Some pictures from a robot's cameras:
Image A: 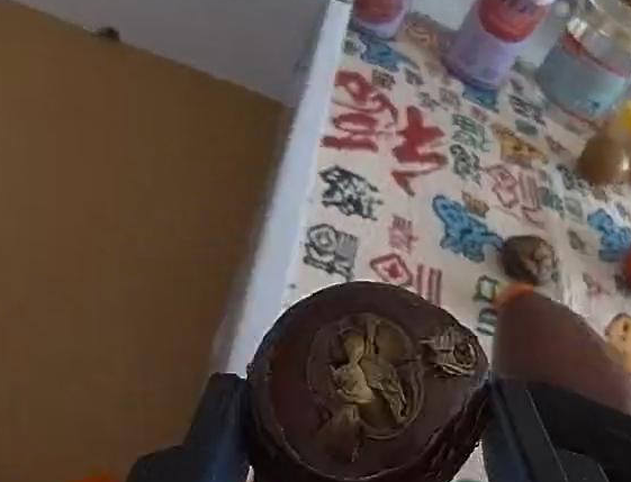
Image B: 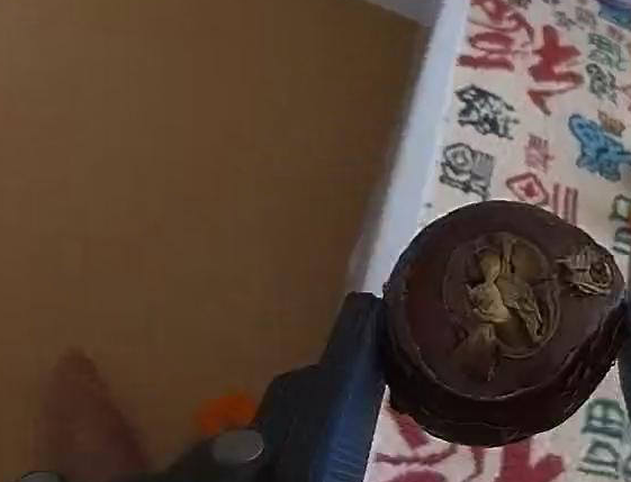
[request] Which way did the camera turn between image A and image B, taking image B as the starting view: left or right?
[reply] Right.
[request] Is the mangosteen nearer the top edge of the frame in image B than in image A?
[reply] Yes.
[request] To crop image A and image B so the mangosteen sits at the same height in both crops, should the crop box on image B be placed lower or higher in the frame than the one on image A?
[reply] Higher.
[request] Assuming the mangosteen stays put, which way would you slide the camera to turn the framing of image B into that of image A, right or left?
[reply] Right.
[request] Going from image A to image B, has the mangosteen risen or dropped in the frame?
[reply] Risen.
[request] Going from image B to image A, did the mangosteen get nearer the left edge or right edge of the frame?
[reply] Left edge.
